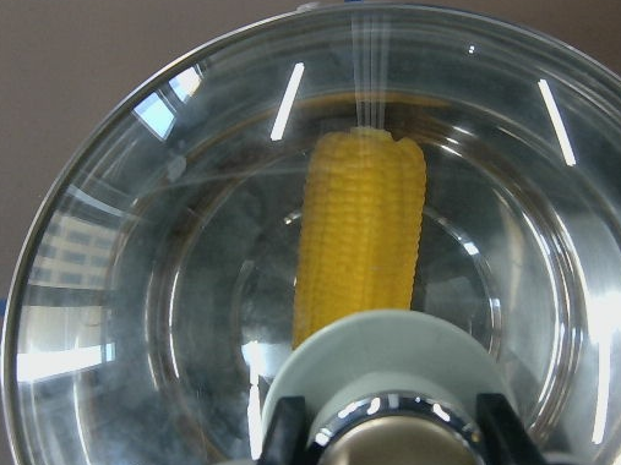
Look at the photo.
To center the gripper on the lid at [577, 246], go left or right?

Right

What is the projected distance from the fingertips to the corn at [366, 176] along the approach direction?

6.8 cm

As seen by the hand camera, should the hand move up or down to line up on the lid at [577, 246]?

Up

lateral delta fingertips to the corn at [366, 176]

Left by 0.5 cm

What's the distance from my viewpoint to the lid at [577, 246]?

24.1 cm

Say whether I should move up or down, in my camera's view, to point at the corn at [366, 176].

Up

